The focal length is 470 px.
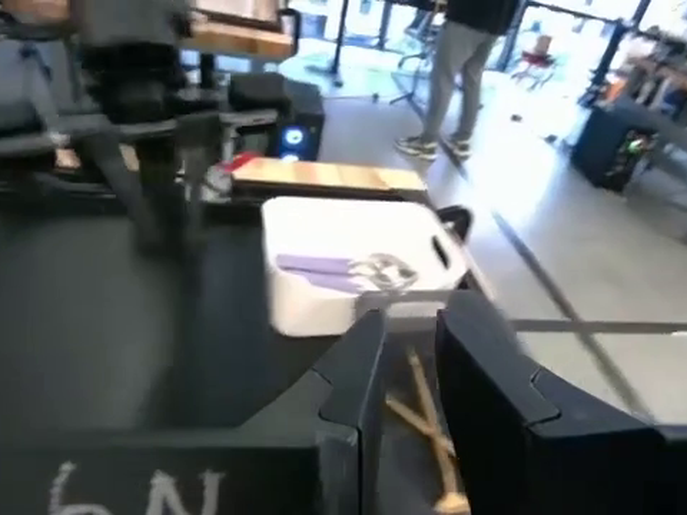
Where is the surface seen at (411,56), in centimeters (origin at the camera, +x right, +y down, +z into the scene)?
(66.6, -195.4, 447.1)

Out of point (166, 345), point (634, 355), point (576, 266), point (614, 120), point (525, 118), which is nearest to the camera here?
point (166, 345)

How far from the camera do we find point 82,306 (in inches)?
18.36

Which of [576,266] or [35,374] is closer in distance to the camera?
[35,374]

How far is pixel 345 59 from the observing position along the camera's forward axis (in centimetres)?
448.9

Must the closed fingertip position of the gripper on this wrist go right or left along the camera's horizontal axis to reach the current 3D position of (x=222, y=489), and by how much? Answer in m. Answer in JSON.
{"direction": "left", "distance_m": 0.028}

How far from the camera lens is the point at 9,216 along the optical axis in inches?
22.16

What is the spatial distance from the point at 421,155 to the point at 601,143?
4.189 ft

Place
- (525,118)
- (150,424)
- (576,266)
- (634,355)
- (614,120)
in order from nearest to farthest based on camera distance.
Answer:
(150,424) → (634,355) → (576,266) → (614,120) → (525,118)

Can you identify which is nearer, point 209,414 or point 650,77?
point 209,414

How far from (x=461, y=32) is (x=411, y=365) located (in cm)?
260.4

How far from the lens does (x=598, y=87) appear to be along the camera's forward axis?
4027 millimetres

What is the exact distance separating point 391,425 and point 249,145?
0.839 feet

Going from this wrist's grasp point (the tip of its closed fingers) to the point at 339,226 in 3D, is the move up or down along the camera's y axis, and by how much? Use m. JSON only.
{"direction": "up", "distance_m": 0.054}

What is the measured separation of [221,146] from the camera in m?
0.32

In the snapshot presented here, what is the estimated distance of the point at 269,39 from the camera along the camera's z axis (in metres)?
1.60

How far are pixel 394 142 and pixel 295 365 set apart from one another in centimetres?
289.8

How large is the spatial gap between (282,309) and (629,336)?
6.272 feet

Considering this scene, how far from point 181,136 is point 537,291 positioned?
2.00m

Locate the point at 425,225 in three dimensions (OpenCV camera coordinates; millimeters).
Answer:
(99, -38, 550)

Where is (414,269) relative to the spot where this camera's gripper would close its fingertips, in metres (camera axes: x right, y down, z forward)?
(0.068, -0.004, 0.452)

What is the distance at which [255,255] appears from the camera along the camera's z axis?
57.5cm

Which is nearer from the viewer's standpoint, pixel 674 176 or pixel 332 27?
pixel 674 176

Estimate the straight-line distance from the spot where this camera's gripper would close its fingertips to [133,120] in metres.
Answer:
0.27

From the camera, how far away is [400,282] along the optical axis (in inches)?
21.44

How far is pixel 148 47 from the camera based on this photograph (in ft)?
0.95

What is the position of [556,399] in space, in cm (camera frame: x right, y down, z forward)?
(3.0, 2.0, 6.4)
